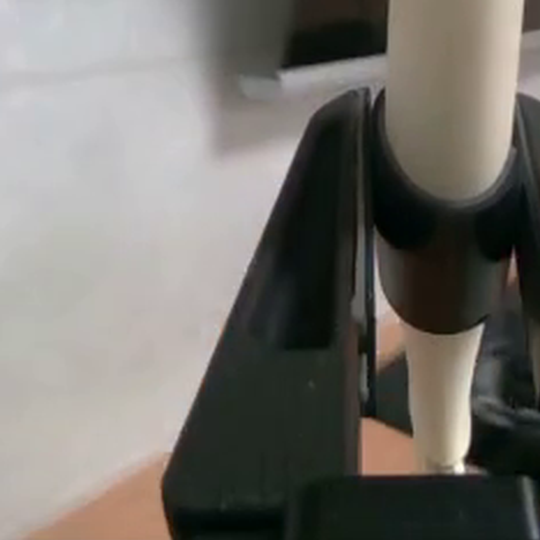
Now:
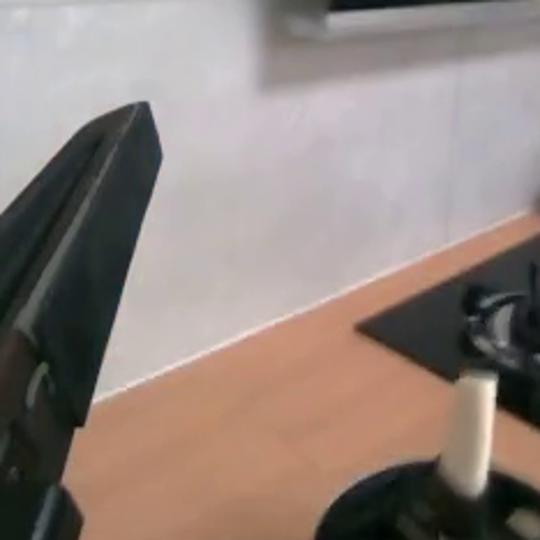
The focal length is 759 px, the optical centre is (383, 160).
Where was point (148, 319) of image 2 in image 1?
[112, 410]
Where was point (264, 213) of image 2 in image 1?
[229, 282]
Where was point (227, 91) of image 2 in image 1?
[180, 159]
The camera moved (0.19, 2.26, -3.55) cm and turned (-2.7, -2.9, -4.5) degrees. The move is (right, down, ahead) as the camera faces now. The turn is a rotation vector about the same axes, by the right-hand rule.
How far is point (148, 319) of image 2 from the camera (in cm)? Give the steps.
In image 1: (112, 410)
Lens distortion: small
Corrected for the turn = (112, 410) rotated by (2.7, 2.9, 4.5) degrees = (141, 347)
Disparity in y = 347 - 319 = 28 px
Pixels from centre = 347 - 160 = 187 px
Depth = (focal length × move down - pixels from centre × move ahead) / disparity = (759 × 2.26 - 187 × (-3.55)) / 28 = (1715.34 - (-663.85)) / 28 = 2379.19 / 28 = 85.0 cm
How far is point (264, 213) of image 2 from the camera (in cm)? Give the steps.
In image 1: (229, 282)
Lens distortion: small
Corrected for the turn = (229, 282) rotated by (2.7, 2.9, 4.5) degrees = (262, 234)
Disparity in y = 234 - 213 = 21 px
Pixels from centre = 234 - 160 = 74 px
Depth = (focal length × move down - pixels from centre × move ahead) / disparity = (759 × 2.26 - 74 × (-3.55)) / 21 = (1715.34 - (-262.7)) / 21 = 1978.04 / 21 = 94.2 cm
